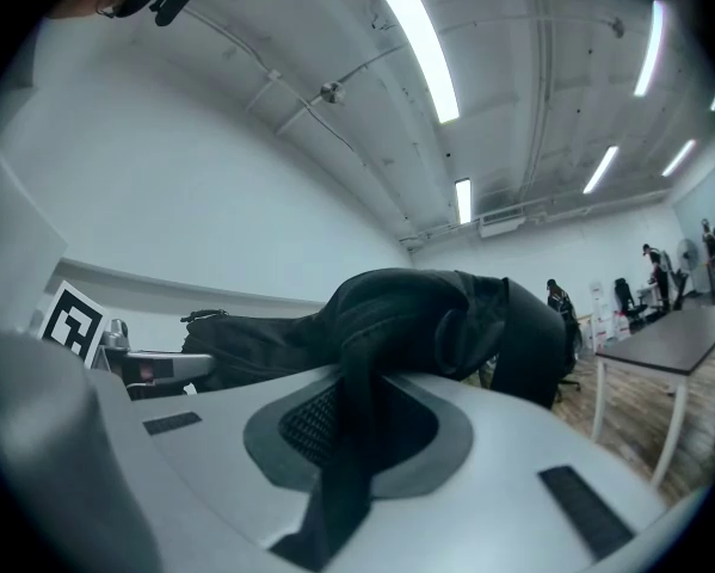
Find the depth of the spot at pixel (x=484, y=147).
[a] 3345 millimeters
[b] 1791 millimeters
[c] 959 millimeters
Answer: b
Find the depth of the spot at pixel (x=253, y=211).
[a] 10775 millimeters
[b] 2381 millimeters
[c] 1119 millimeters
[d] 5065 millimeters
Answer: c
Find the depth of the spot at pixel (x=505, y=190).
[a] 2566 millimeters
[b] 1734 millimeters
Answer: a
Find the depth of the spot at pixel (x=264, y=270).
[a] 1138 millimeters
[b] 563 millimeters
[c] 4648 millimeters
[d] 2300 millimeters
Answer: a
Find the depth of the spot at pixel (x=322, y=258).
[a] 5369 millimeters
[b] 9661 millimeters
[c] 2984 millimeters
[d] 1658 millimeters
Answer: d
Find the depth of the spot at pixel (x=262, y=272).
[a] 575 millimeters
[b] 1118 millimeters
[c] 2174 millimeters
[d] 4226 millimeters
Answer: b
